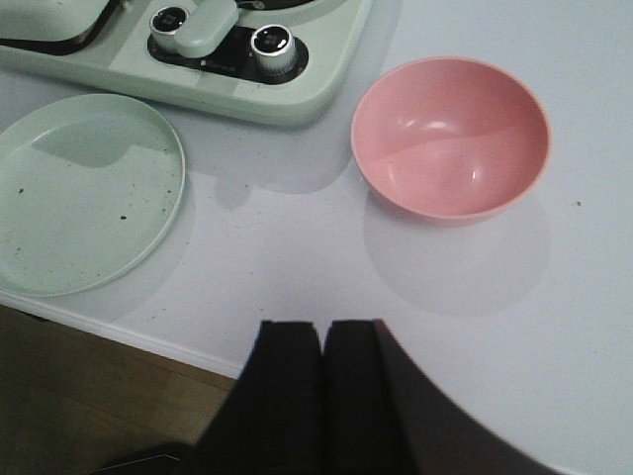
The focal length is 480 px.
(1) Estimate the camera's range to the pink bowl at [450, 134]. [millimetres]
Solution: Its depth is about 380 mm.
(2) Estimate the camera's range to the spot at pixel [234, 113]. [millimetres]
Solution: Its depth is about 388 mm.
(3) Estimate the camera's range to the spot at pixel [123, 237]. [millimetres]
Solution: Its depth is about 386 mm.
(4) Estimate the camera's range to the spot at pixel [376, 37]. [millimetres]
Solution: Its depth is about 459 mm.
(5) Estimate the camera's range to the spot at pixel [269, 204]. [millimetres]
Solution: Its depth is about 393 mm.
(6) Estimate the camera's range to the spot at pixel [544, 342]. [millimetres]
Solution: Its depth is about 329 mm.
